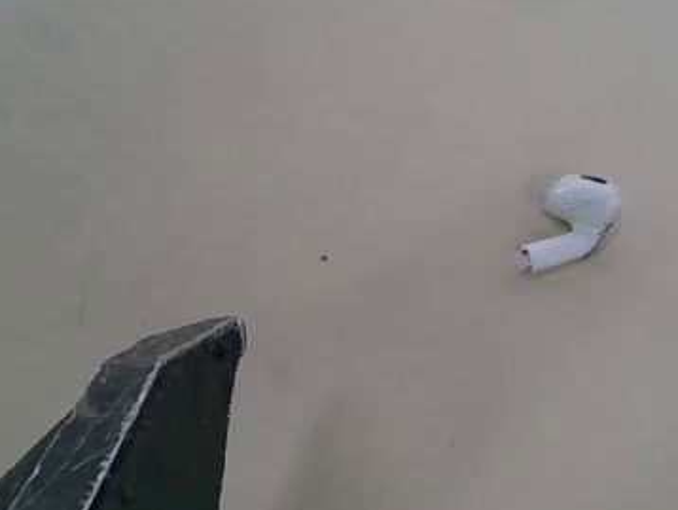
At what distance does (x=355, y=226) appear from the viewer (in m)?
0.153

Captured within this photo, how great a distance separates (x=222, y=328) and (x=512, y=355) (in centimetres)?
6.0

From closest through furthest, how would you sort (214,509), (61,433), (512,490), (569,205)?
(61,433)
(214,509)
(512,490)
(569,205)

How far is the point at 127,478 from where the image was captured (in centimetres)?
6.8

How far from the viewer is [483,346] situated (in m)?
0.138

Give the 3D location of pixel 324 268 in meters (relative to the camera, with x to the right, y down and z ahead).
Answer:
(-0.002, 0.003, 0.146)

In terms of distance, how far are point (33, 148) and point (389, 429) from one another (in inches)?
3.66

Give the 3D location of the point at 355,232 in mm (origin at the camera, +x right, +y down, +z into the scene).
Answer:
(4, -5, 152)

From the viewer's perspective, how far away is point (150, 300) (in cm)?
14.0

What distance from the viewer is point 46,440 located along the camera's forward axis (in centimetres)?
7.1

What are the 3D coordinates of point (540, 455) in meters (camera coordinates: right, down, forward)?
(0.035, 0.035, 0.124)

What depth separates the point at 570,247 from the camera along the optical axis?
15.2cm

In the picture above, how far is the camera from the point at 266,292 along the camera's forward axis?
142 mm

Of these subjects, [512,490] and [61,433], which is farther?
[512,490]

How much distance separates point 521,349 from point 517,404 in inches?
0.46

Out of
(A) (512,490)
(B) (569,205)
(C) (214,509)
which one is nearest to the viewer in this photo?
(C) (214,509)

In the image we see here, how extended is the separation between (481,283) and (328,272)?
3.0 cm

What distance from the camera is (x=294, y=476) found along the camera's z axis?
0.122 m

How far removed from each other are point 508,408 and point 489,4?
119mm

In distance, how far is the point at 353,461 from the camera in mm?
124

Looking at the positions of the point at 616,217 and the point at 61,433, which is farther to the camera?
the point at 616,217

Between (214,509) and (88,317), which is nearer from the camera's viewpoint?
(214,509)
